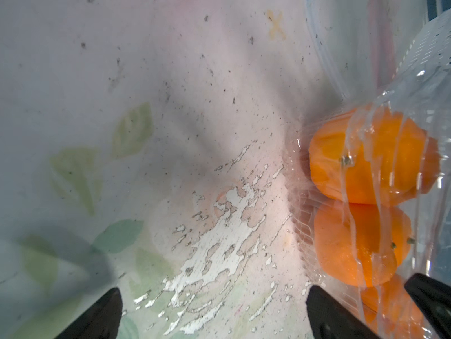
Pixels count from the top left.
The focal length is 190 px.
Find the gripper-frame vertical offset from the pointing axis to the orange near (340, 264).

Down: 4.6 cm

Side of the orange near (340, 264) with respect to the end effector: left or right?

Right

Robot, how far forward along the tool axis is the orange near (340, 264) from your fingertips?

5.4 cm

